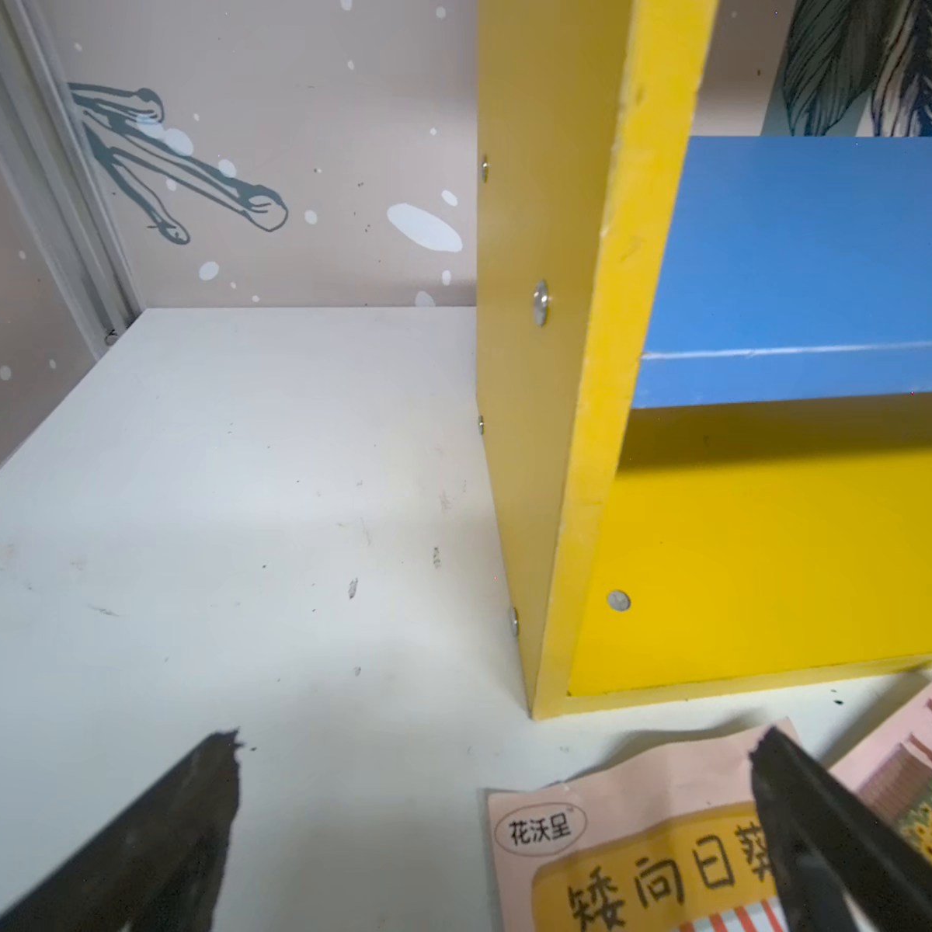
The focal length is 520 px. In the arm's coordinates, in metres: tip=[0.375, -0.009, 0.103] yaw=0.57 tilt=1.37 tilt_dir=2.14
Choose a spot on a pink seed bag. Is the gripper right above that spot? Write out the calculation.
Pink seed bag: pixel (629, 838)
Where the gripper would land: (487, 905)
Gap right in the picture ~ 0.043 m
Gap up in the picture ~ 0.014 m
Picture right, in the arm's axes = (cos(yaw), sin(yaw)) = (cos(0.57), sin(0.57)) = (0.842, 0.540)
Picture up, in the arm's axes = (-sin(yaw), cos(yaw)) = (-0.540, 0.842)
Move = gap right * picture right + gap up * picture up = 0.043 * (0.842, 0.540) + 0.014 * (-0.540, 0.842) = (0.029, 0.035) m
New position = tip + move = (0.375, -0.009) + (0.029, 0.035) = (0.404, 0.026) m
Length of the move = sqrt(0.029**2 + 0.035**2) = 0.045 m
Lined up (within 0.02 m)? 0.045 >= 0.02, so no
